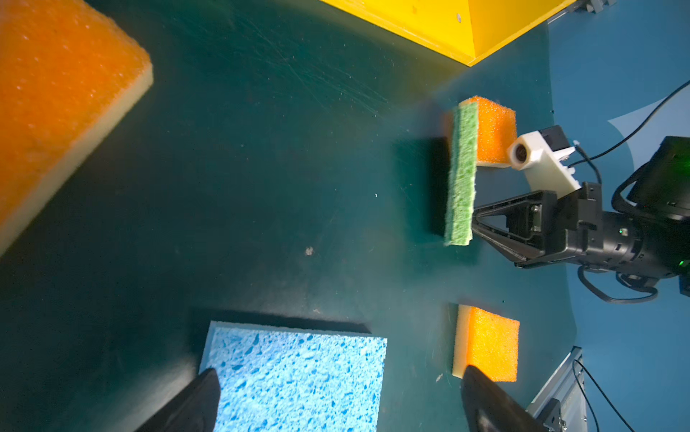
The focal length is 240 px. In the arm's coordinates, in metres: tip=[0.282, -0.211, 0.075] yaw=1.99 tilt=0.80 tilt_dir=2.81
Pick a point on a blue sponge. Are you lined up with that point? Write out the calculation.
Blue sponge: pixel (300, 380)
Where the gripper would land, going straight down: (283, 337)
Error right in the picture ~ 0.011 m
Error up in the picture ~ -0.025 m
Picture right, in the arm's axes = (cos(yaw), sin(yaw)) = (cos(1.99), sin(1.99)) = (-0.407, 0.913)
Picture up, in the arm's axes = (-sin(yaw), cos(yaw)) = (-0.913, -0.407)
Move = error right * picture right + error up * picture up = 0.011 * (-0.407, 0.913) + (-0.025) * (-0.913, -0.407) = (0.018, 0.020) m
New position = tip + move = (0.282, -0.211) + (0.018, 0.020) = (0.300, -0.191) m
Length of the move = sqrt(0.018**2 + 0.020**2) = 0.027 m
Lined up (within 0.02 m)? 0.027 >= 0.02, so no
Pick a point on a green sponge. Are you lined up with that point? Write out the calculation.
Green sponge: pixel (465, 114)
Where the gripper would land, going straight down: (283, 337)
Error right in the picture ~ 0.187 m
Error up in the picture ~ 0.178 m
Picture right, in the arm's axes = (cos(yaw), sin(yaw)) = (cos(1.99), sin(1.99)) = (-0.407, 0.913)
Picture up, in the arm's axes = (-sin(yaw), cos(yaw)) = (-0.913, -0.407)
Move = error right * picture right + error up * picture up = 0.187 * (-0.407, 0.913) + 0.178 * (-0.913, -0.407) = (-0.239, 0.098) m
New position = tip + move = (0.282, -0.211) + (-0.239, 0.098) = (0.043, -0.113) m
Length of the move = sqrt((-0.239)**2 + 0.098**2) = 0.258 m
Lined up (within 0.02 m)? 0.258 >= 0.02, so no
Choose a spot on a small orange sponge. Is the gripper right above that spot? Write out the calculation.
Small orange sponge: pixel (497, 134)
Where the gripper would land, going straight down: (283, 337)
Error right in the picture ~ 0.271 m
Error up in the picture ~ 0.185 m
Picture right, in the arm's axes = (cos(yaw), sin(yaw)) = (cos(1.99), sin(1.99)) = (-0.407, 0.913)
Picture up, in the arm's axes = (-sin(yaw), cos(yaw)) = (-0.913, -0.407)
Move = error right * picture right + error up * picture up = 0.271 * (-0.407, 0.913) + 0.185 * (-0.913, -0.407) = (-0.279, 0.172) m
New position = tip + move = (0.282, -0.211) + (-0.279, 0.172) = (0.003, -0.039) m
Length of the move = sqrt((-0.279)**2 + 0.172**2) = 0.328 m
Lined up (within 0.02 m)? 0.328 >= 0.02, so no
